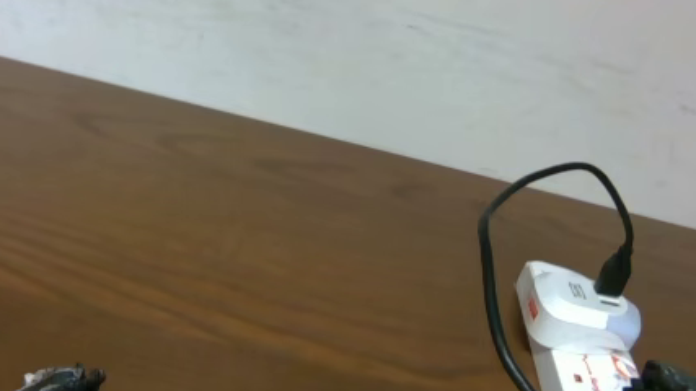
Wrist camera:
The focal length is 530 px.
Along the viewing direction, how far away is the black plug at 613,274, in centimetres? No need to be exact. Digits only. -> 33
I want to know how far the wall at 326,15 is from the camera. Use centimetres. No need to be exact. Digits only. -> 57
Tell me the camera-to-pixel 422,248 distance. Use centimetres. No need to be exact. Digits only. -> 44
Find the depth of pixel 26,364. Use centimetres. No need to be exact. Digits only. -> 27
